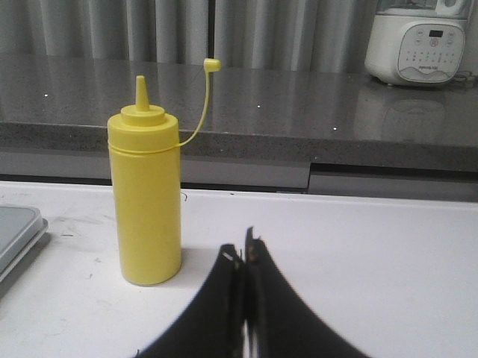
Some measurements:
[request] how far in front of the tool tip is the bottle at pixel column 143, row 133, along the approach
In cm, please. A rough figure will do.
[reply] Something like 20 centimetres.
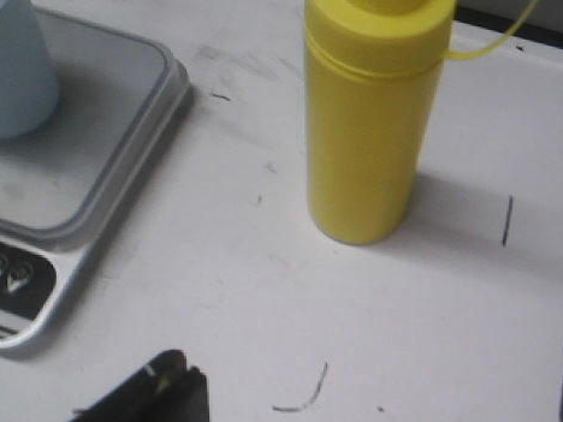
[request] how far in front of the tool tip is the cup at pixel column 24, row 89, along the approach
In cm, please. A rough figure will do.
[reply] Something like 21 centimetres.
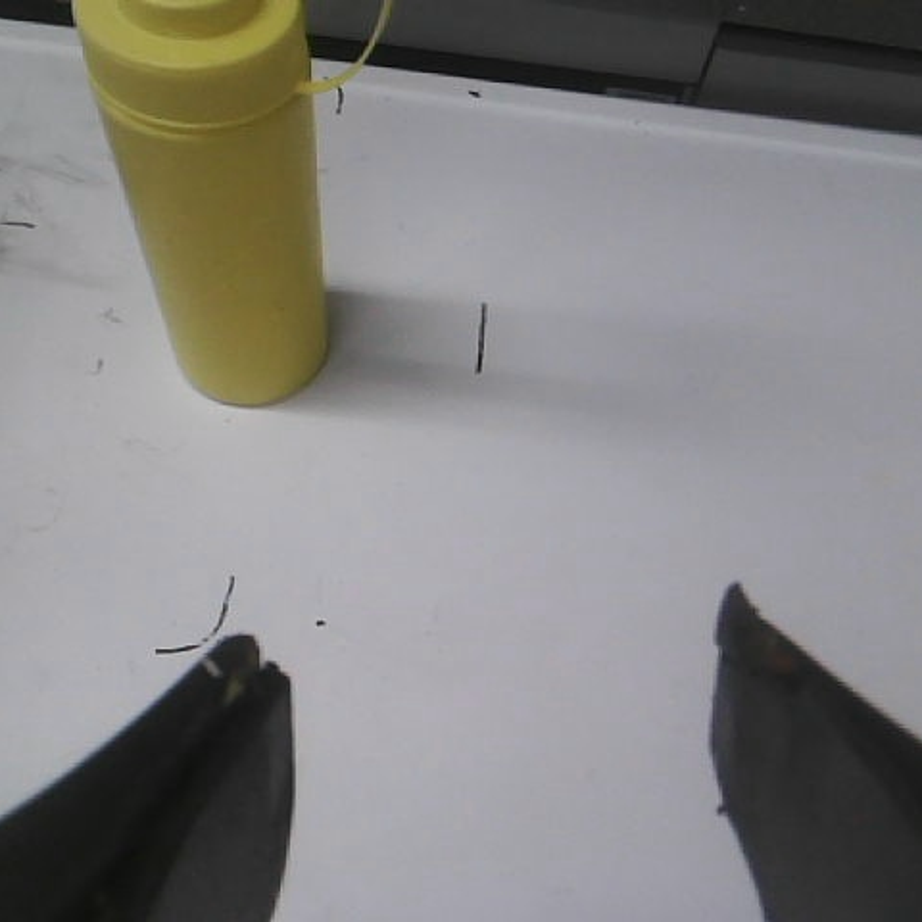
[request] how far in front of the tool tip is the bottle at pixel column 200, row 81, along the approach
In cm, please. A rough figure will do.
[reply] Something like 17 centimetres.
